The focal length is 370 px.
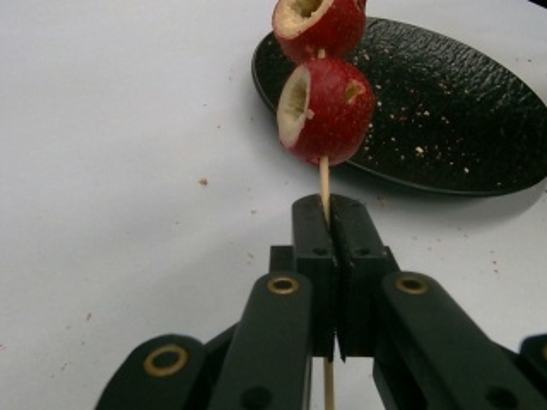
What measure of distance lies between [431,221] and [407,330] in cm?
15.4

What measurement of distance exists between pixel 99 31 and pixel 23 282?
21.6 cm

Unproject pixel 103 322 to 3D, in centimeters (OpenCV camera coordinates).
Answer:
(-6.5, 4.5, 14.4)

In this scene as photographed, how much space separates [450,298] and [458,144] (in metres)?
0.20

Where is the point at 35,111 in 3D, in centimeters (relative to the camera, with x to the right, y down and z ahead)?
(-13.8, -5.4, 21.8)

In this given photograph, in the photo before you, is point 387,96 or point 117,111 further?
point 387,96

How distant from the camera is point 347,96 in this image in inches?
3.35

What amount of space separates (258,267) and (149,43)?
0.21 metres

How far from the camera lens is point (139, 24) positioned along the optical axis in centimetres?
30.2

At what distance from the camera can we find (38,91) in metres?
0.23

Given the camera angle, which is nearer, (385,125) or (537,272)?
(537,272)

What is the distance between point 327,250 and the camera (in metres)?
0.08

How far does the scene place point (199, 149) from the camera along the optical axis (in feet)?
0.70

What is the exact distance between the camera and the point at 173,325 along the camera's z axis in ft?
0.48

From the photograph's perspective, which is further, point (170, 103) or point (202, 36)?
point (202, 36)

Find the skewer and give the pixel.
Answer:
[322, 183]

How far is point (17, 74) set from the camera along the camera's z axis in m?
0.24

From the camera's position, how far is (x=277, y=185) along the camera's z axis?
0.20 m
